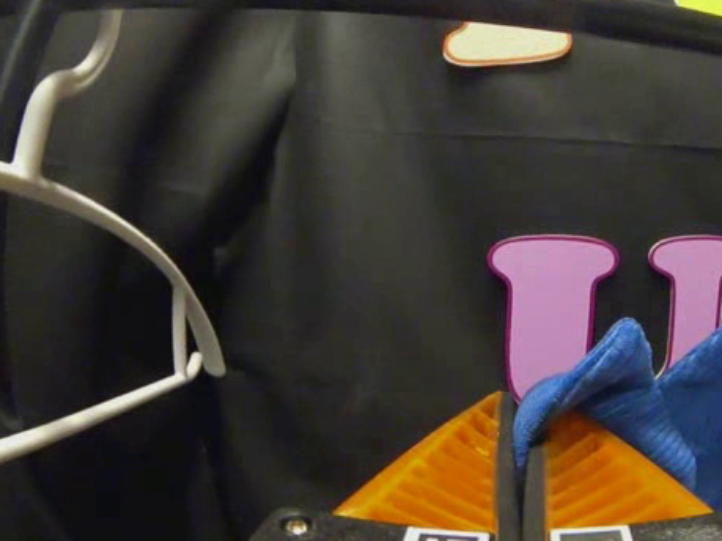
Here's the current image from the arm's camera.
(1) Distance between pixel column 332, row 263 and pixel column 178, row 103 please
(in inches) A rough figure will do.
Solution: Somewhere around 10 in.
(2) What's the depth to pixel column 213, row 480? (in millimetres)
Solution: 561 mm from the camera.
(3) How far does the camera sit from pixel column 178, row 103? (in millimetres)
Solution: 444 mm from the camera.
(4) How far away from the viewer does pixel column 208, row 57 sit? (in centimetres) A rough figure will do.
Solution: I'd say 47 cm.
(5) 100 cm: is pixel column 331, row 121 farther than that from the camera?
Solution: no
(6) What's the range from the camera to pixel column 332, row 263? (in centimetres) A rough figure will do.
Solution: It's roughly 59 cm from the lens.
